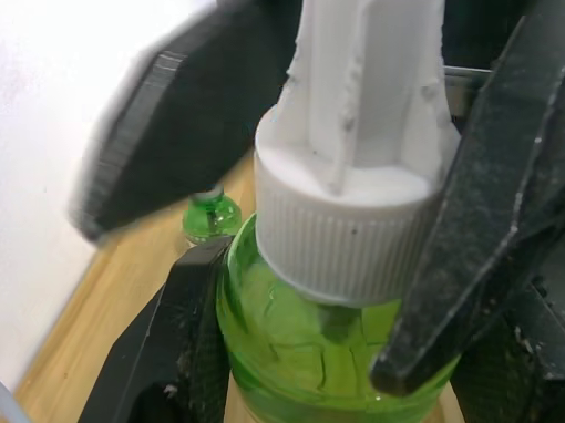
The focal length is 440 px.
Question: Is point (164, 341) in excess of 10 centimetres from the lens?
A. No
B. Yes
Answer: A. No

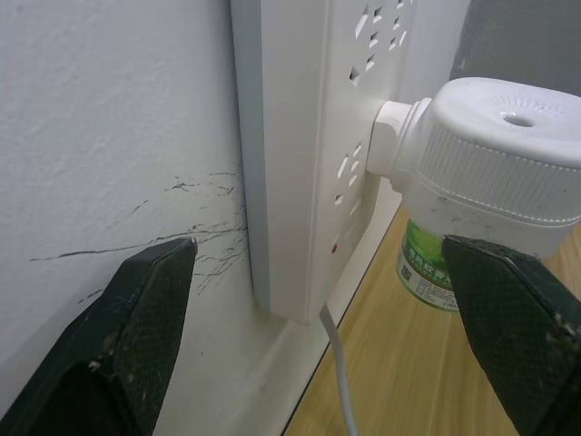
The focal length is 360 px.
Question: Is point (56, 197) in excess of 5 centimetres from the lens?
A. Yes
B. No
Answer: A. Yes

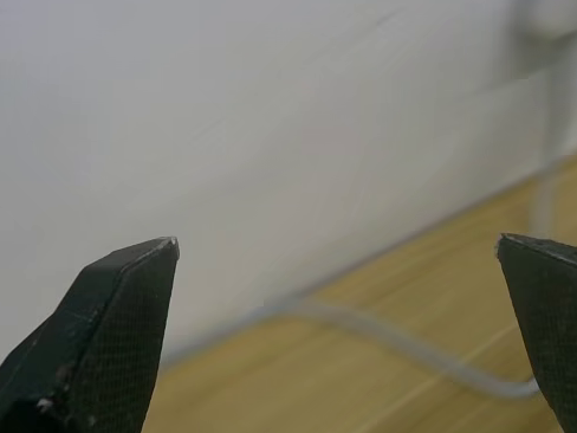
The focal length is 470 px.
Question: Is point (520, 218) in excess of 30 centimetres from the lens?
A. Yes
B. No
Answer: A. Yes

